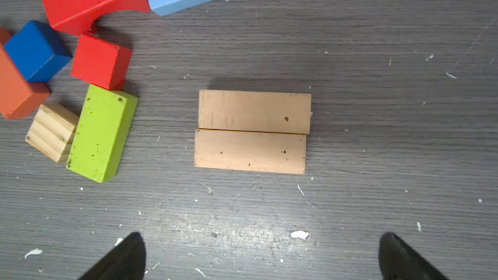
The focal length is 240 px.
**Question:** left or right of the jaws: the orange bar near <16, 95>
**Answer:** Pretty sure it's left.

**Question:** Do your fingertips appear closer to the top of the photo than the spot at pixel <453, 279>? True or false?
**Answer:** True.

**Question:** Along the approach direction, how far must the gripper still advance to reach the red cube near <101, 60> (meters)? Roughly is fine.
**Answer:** 0.11 m from the fingertips.

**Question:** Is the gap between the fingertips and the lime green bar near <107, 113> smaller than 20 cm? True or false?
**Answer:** true

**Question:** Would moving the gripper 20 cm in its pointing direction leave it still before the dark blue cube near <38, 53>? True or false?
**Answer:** false

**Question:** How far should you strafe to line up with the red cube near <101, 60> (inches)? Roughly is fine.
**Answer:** Approximately 5 in left.

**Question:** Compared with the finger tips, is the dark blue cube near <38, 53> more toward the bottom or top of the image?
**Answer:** The dark blue cube near <38, 53> is closer to the top edge than the finger tips.

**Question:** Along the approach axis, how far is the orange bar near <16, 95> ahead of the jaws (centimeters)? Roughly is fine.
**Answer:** The orange bar near <16, 95>: 11 cm.

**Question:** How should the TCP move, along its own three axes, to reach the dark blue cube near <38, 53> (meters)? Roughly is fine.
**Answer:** It's 0.17 m left, 0.04 m up and 0.12 m forward in the gripper's frame.

